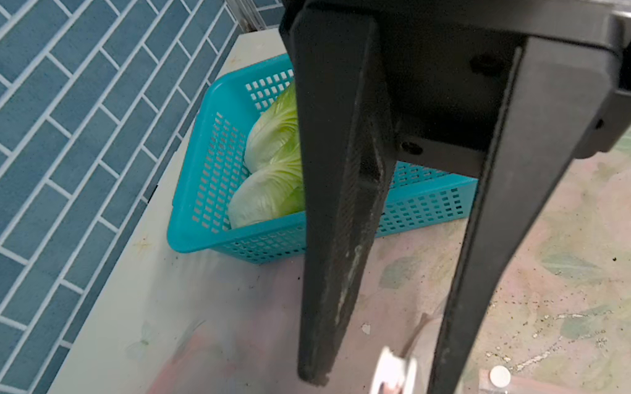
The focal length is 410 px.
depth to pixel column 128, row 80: 67.1 centimeters
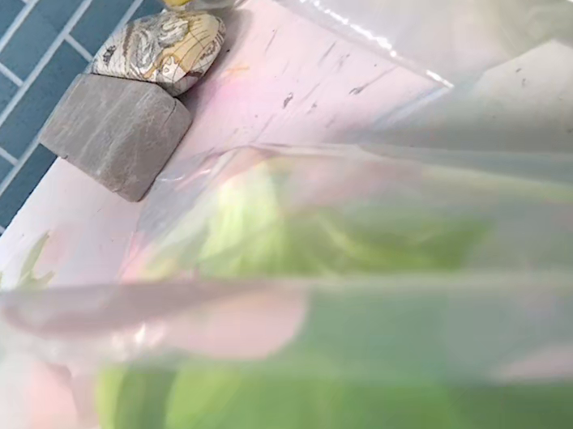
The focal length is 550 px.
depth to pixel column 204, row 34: 34.2 centimeters
